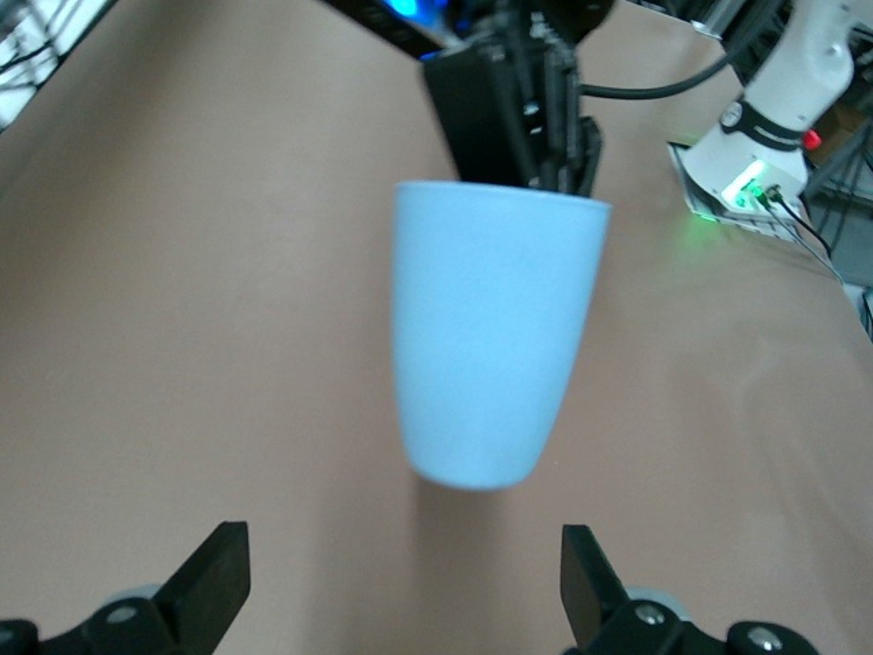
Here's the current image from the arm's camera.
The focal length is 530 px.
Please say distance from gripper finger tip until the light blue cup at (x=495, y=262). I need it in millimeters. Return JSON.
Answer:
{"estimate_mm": 90}
